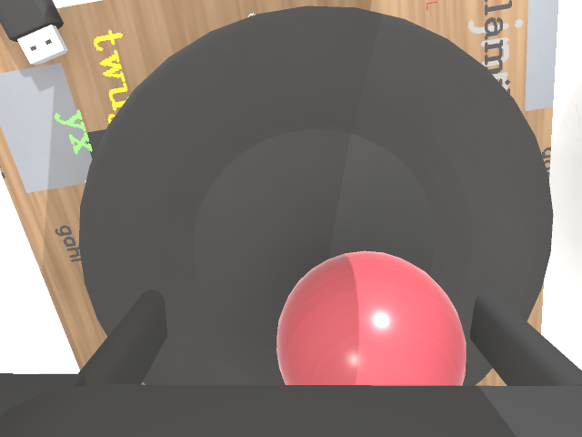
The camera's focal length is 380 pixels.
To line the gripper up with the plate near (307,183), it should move 0.002 meters left and 0.036 meters up.
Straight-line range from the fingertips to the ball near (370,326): 0.021 meters.
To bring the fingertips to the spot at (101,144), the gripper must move 0.077 meters left, 0.054 meters up and 0.026 meters forward.
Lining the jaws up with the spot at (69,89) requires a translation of 0.096 meters left and 0.074 meters up.
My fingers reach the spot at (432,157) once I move 0.047 meters right, 0.047 meters up and 0.041 meters forward.
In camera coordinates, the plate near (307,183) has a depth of 0.157 meters.
